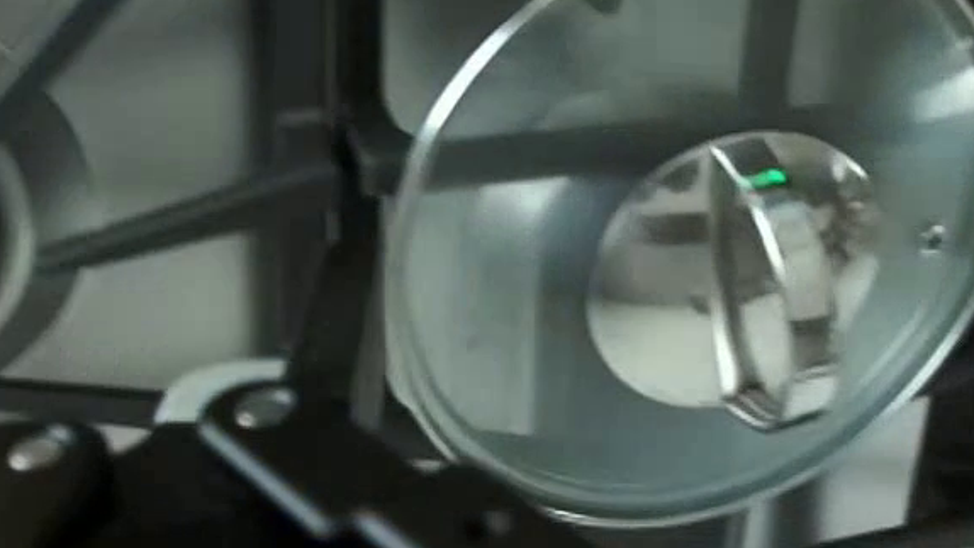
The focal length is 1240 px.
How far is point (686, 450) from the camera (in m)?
0.345
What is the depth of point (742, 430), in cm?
34.5
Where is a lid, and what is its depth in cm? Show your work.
Position in the image: (637, 282)
Endpoints: (428, 434), (963, 0)
Size in the image = √((963 − 428)² + (434 − 0)²) = 689 px
Actual size ≈ 17.5 cm
Depth = focal length × actual size ÷ size in the image = 1240 × 17.5 ÷ 689 = 31.5 cm
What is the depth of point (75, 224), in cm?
35.0
